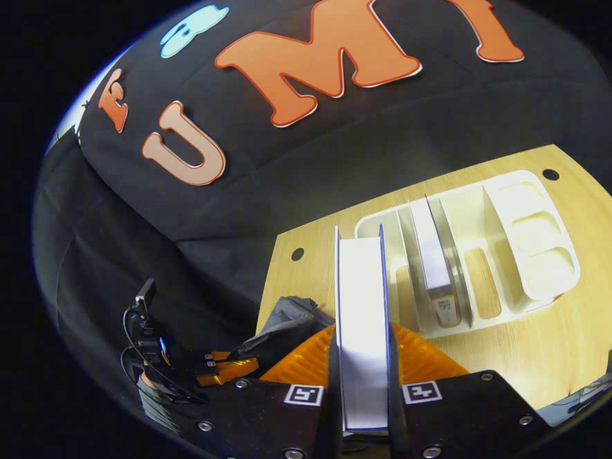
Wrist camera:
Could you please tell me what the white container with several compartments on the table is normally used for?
It is normally used for holding and organising items in separate sections.
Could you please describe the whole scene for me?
A gripper with orange fingers holds a book with a blue cover in front of a light wooden table. On the table is a white organiser with several compartments, one of which has a book-like item in it. Behind it hangs dark cloth decorated with large, colourful letters.
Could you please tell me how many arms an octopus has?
Eight arms
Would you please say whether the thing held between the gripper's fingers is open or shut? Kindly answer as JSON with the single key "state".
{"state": "shut"}
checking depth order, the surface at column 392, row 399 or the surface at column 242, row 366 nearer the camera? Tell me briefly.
The surface at column 392, row 399 sits closer.
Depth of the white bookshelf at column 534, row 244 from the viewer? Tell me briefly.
About 18.9 cm from the camera.
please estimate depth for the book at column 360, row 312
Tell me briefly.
Roughly 12.3 cm.
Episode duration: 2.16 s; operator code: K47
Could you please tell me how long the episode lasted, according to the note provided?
The episode lasted 2.16 s.
